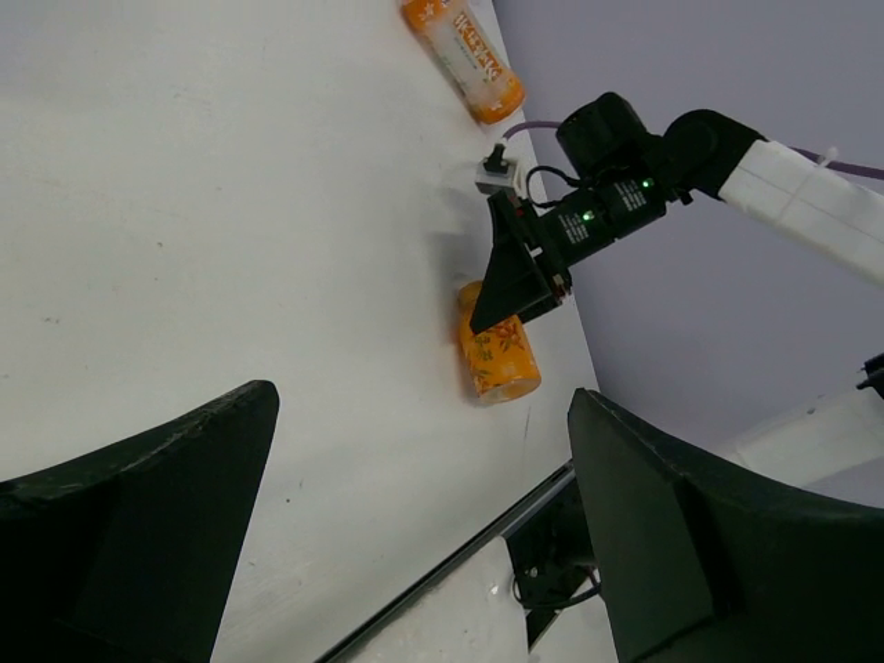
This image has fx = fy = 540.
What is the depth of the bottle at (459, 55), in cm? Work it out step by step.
Actual span ~ 5.7 cm
Opposite edges: (444, 65), (487, 37)
Span in the image = sqrt((487 - 444)**2 + (65 - 37)**2) = 51 px
Depth = focal length * actual span / span in the image = 540 * 5.7 / 51 = 60.4 cm
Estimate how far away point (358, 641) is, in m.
0.37
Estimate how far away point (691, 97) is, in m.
0.73
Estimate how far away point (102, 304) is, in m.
0.29
